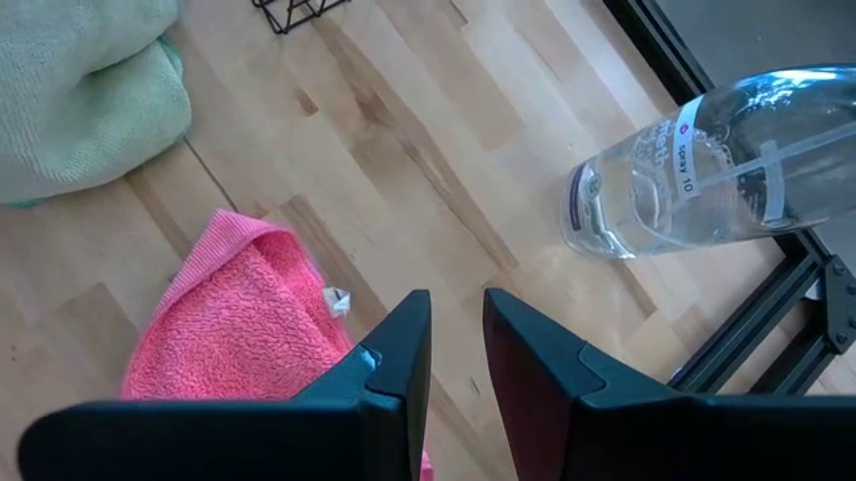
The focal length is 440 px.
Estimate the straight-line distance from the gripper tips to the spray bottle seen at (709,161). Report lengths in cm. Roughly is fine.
Around 18 cm to the spray bottle seen at (709,161).
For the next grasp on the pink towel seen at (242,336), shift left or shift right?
Left!
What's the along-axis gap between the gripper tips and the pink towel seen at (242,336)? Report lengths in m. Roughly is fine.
0.12 m or so.
